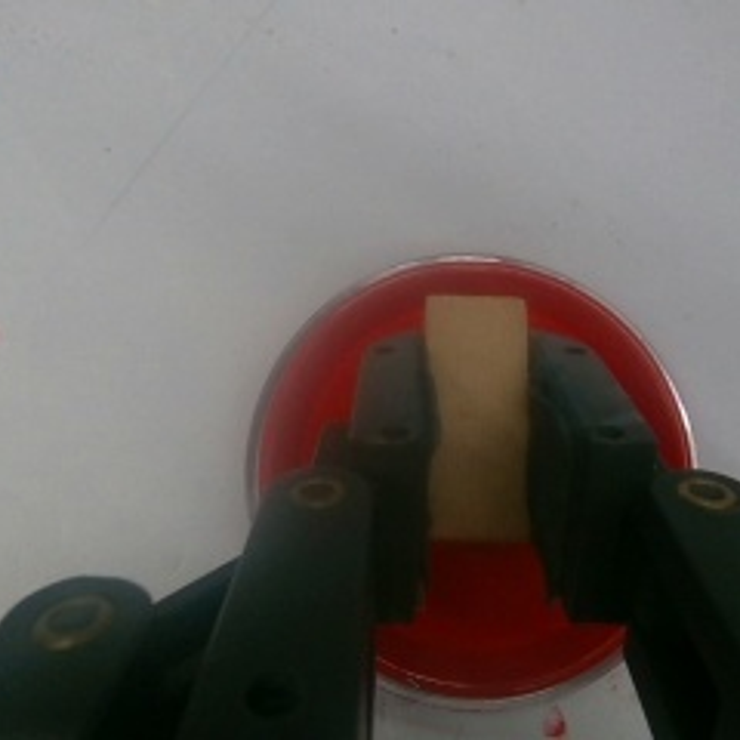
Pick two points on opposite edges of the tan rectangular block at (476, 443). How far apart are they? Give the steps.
Actual size ≈ 3.4 cm
Edge pixels: (476, 297), (476, 541)
Apparent size = 541 − 297 = 244 px
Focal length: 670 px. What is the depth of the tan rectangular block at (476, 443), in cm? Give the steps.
Depth = focal length × actual size ÷ apparent size = 670 × 3.4 ÷ 244 = 9.3 cm
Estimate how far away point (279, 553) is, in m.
0.064
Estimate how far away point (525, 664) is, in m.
0.107
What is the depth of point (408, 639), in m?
0.107
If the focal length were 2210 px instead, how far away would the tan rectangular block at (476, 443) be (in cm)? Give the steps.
Depth = focal length × actual size ÷ apparent size = 2210 × 3.4 ÷ 244 = 30.8 cm
